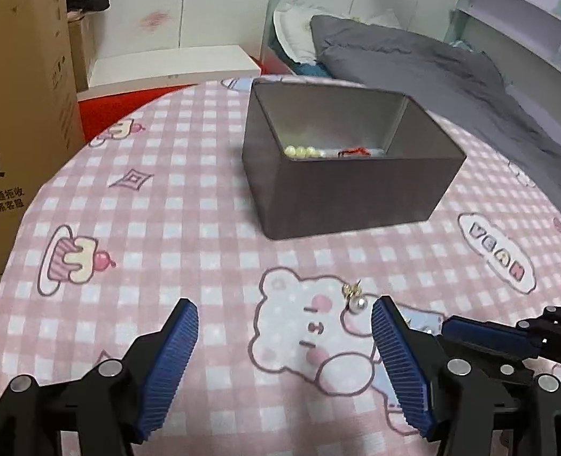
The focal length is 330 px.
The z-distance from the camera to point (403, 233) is 9.4 inches.
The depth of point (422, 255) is 9.0 inches.
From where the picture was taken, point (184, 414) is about 5.3 inches away.
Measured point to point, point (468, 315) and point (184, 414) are 7.4 inches apart.
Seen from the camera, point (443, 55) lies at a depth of 47.5 inches.
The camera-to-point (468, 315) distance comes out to 7.7 inches.
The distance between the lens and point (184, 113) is 11.7 inches.
